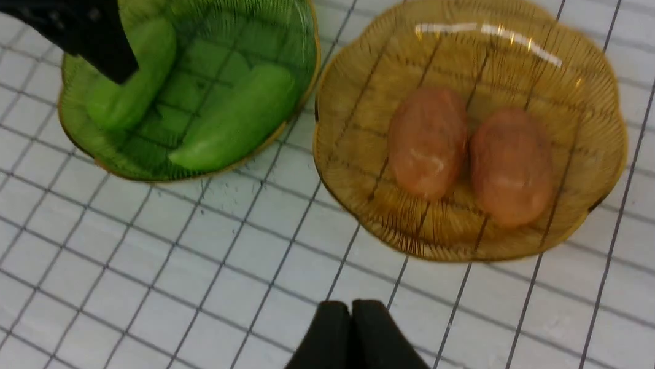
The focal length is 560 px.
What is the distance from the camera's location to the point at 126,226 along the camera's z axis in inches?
20.36

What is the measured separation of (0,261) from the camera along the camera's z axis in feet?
1.713

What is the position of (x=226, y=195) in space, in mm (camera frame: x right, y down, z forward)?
(-93, 11, 515)

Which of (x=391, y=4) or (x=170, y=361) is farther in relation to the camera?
(x=391, y=4)

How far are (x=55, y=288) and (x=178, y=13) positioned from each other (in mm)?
301

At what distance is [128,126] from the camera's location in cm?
54.4

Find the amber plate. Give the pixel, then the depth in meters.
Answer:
(601,120), 0.459 meters

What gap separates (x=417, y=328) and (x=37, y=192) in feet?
1.266

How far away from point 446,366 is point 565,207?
0.517 ft

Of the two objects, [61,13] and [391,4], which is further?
[391,4]

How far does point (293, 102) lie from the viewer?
1.663 feet

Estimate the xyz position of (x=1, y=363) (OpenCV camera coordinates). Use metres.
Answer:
(-0.279, 0.153, 0.477)

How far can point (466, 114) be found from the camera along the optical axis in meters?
0.464

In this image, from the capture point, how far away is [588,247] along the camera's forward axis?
0.447 m

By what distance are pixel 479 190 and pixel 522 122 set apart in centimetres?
6.3

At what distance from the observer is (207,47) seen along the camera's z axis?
0.587m

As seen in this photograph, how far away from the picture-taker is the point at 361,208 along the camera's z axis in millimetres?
471

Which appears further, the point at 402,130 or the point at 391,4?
the point at 391,4
